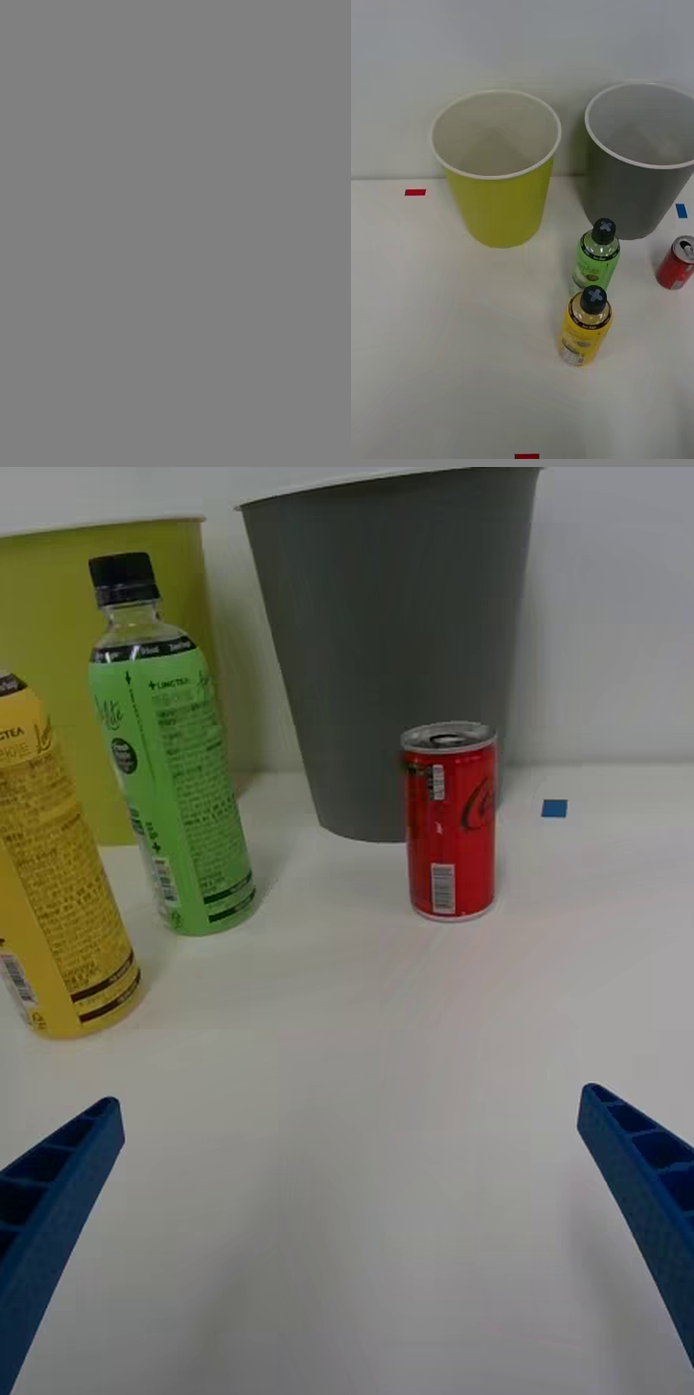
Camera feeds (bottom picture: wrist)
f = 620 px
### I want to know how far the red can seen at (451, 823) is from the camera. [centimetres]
33.2

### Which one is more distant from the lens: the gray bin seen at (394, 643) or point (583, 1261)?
gray bin seen at (394, 643)

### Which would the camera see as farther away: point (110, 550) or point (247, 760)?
point (247, 760)

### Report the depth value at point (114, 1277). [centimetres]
20.9

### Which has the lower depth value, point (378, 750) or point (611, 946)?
point (611, 946)

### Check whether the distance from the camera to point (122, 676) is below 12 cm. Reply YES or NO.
NO

